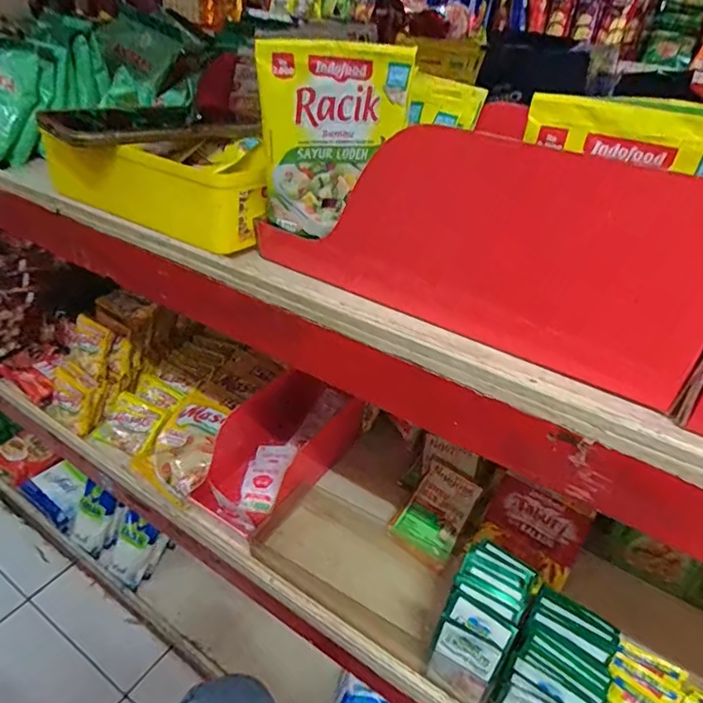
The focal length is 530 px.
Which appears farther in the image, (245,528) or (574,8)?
(574,8)

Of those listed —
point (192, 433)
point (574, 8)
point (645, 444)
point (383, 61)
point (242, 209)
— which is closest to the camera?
point (645, 444)

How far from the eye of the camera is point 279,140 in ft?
1.170

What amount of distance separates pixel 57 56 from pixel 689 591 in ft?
3.084

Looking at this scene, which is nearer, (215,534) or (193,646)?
(215,534)

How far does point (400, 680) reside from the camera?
21.35 inches

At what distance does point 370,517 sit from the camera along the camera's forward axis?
2.320 ft

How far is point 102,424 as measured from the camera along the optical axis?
0.795 metres

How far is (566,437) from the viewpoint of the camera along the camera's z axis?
0.300 meters

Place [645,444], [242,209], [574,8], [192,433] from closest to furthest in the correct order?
1. [645,444]
2. [242,209]
3. [192,433]
4. [574,8]

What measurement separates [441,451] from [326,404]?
0.182 metres

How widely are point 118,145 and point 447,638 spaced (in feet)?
1.709

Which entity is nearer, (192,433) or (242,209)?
(242,209)

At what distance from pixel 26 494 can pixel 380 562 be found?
0.924 m

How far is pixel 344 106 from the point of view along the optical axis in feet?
1.100

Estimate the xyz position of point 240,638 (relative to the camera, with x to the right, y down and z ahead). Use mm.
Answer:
(-201, 519, 956)

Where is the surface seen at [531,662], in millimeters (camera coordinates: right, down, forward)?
(170, 295, 500)

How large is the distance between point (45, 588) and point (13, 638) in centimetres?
9.9

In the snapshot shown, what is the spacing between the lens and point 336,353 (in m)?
0.392

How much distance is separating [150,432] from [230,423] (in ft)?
0.485

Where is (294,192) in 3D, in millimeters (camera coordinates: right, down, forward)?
(-40, -113, 375)

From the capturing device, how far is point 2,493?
3.996ft

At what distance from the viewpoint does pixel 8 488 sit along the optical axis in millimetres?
1201
